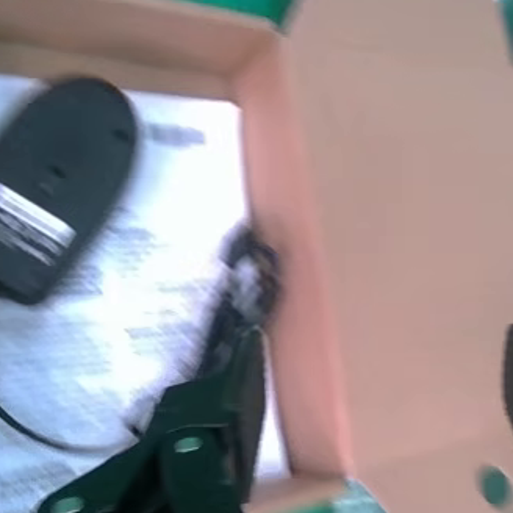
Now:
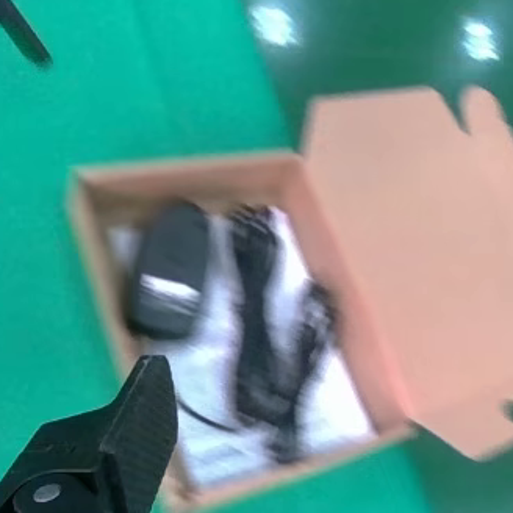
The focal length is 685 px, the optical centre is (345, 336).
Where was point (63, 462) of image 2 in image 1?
on the gripper
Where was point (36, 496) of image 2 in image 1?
on the gripper
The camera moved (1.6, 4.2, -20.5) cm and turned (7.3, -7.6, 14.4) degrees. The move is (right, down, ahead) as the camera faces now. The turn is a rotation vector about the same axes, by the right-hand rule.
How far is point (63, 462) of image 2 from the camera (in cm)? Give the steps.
Match in image 1: it moves with the camera, so can't triangulate
Estimated depth ≈ 10.9 cm
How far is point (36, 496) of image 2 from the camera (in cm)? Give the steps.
Match in image 1: it moves with the camera, so can't triangulate
Estimated depth ≈ 9.9 cm
